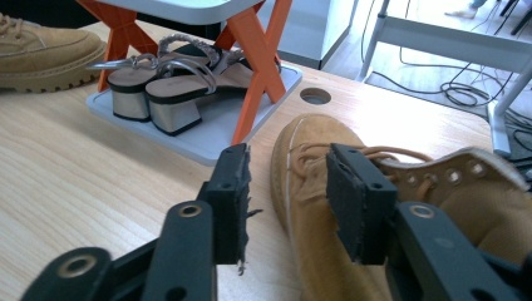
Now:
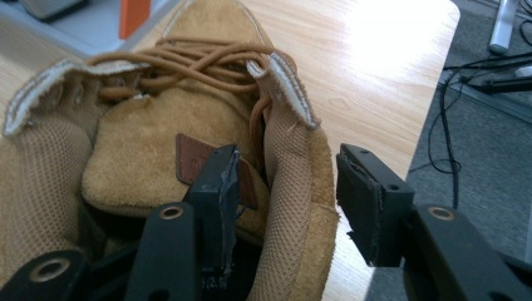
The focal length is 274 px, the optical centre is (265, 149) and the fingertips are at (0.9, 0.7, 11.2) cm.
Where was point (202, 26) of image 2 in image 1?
[322, 136]
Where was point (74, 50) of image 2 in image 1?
[193, 154]
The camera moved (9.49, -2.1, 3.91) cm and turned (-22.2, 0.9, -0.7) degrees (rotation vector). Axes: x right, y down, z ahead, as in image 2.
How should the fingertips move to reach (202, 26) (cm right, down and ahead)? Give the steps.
Match in image 1: (322, 136)
Lens distortion: small
Corrected for the turn = (322, 136) rotated by (22.2, -0.9, 0.7) degrees = (324, 23)
Disparity in x = 324 - 202 = 122 px
Pixels from centre = 324 - 265 = 59 px
Depth = (focal length * move right - pixels from centre * move ahead) / disparity = (274 * 9.49 - 59 * 3.91) / 122 = (2600.26 - 230.69) / 122 = 2369.57 / 122 = 19.4 cm
Right of the camera = (x - centre x) * depth / focal length = (202 - 265) * 19.4 / 274 = -4.5 cm
Down from the camera = (y - centre y) * depth / focal length = (26 - 149) * 19.4 / 274 = -8.7 cm
From the fingertips = (right, down, depth) - fingertips = (-4.5, -8.7, 19.4) - (0.9, 0.7, 11.2) = (-5.4, -9.4, 8.2) cm
Would the fingertips close on that exact spot? no
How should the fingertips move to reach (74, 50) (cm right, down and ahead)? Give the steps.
Match in image 1: (193, 154)
Lens distortion: small
Corrected for the turn = (193, 154) rotated by (22.2, -0.9, 0.7) degrees = (184, 42)
Disparity in x = 184 - 74 = 110 px
Pixels from centre = 184 - 265 = -81 px
Depth = (focal length * move right - pixels from centre * move ahead) / disparity = (274 * 9.49 - (-81) * 3.91) / 110 = (2600.26 - (-316.71)) / 110 = 2916.97 / 110 = 26.5 cm
Right of the camera ~ -18.7 cm
Down from the camera ~ -9.7 cm
From the fingertips = (right, down, depth) - fingertips = (-18.7, -9.7, 26.5) - (0.9, 0.7, 11.2) = (-19.6, -10.4, 15.3) cm
Would the fingertips close on that exact spot? no
